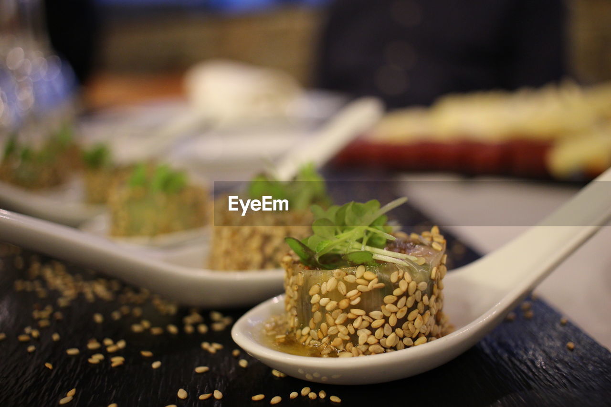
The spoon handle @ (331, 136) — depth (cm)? 31.7
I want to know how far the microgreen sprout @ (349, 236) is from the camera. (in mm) 196
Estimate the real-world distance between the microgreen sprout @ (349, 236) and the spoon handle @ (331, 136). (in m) 0.126
